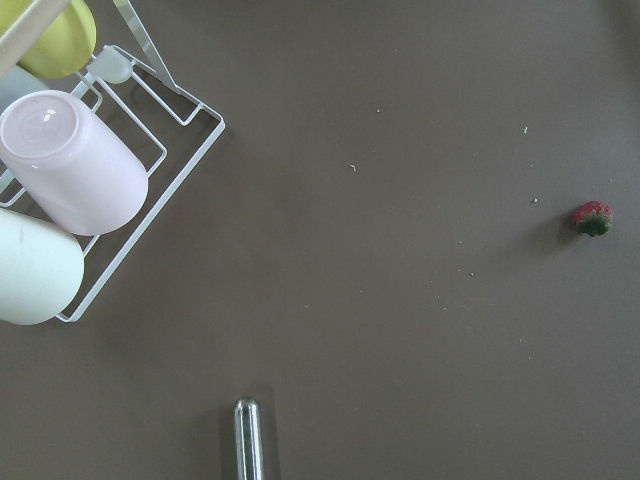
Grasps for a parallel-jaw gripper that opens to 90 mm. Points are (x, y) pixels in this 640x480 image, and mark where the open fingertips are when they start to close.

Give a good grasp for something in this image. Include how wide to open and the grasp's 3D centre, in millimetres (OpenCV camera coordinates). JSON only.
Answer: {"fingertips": [[555, 205], [617, 233]], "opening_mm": 64, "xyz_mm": [250, -22, 437]}

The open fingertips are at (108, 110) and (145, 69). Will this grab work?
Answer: Yes

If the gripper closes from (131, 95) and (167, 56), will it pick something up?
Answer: No

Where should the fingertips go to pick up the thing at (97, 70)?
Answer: [[101, 127], [133, 41]]

